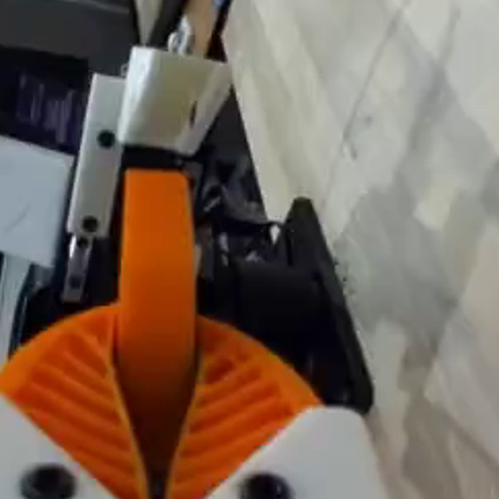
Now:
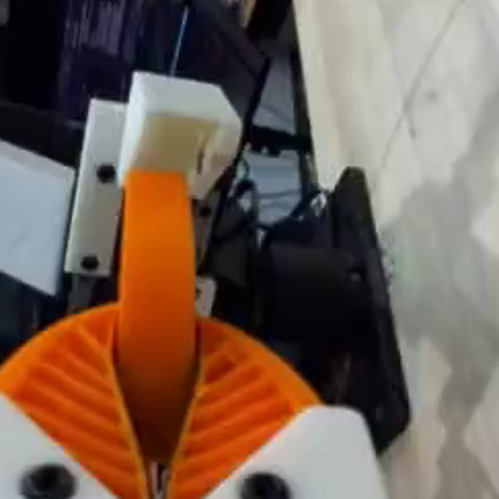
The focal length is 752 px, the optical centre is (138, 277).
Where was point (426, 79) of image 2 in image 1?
[361, 108]
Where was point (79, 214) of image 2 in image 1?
[80, 180]
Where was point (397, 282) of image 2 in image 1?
[350, 282]
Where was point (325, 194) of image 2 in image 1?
[277, 225]
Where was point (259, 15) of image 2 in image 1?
hidden
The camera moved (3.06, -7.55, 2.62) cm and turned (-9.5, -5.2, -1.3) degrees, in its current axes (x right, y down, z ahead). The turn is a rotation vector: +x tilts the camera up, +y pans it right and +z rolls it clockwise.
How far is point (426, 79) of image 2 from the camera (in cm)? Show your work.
Same point in image 1: (361, 108)
Lens distortion: small
Without the rotation = (361, 108) rotated by (9.5, 5.2, 1.3) degrees = (458, -31)
Shift in y = -31 − 79 = -110 px
Pixels from centre = -31 − 277 = -308 px
Depth = (focal length × move down − pixels from centre × move ahead) / shift = (752 × (-7.55) − (-308) × 2.62) / (-110) = (-5677.6 − (-806.96)) / (-110) = -4870.64 / (-110) = 44.3 cm
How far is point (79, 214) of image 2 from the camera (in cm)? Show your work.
Same point in image 1: (80, 180)
Lens distortion: small
Without the rotation = (80, 180) rotated by (9.5, 5.2, 1.3) degrees = (151, 49)
Shift in y = 49 − 214 = -165 px
Pixels from centre = 49 − 277 = -228 px
Depth = (focal length × move down − pixels from centre × move ahead) / shift = (752 × (-7.55) − (-228) × 2.62) / (-165) = (-5677.6 − (-597.36)) / (-165) = -5080.24 / (-165) = 30.8 cm
